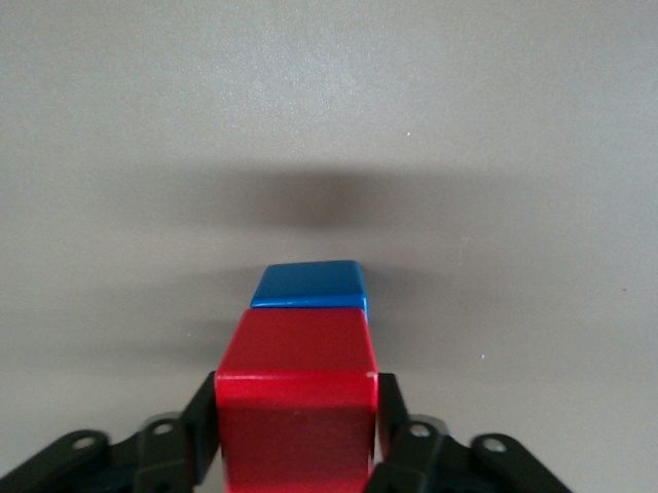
Need to know if the surface at (614, 361) is further from the camera than the surface at (16, 115). True or false?
true
Could you estimate how far the surface at (294, 171) is from the camera (millimetres)? Number only.
198
distance camera the surface at (299, 367)
I need it in millimetres. Number only.
126
I'm wondering how far the surface at (614, 361) is from the surface at (194, 356). I need it in millimetres. Number only.
245
